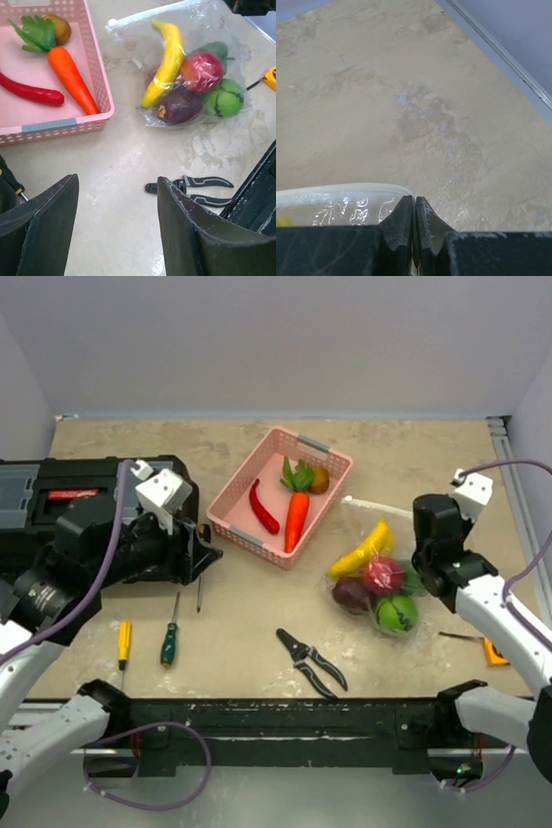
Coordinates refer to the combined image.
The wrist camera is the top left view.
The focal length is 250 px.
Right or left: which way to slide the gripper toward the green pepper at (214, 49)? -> right
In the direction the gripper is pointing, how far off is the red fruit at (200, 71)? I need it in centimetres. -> 29.7
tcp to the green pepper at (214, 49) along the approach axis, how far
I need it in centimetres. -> 36.6
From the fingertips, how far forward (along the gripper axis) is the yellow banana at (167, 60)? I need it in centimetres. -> 32.7
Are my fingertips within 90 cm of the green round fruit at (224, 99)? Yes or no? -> yes
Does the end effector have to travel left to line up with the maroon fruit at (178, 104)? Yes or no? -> no
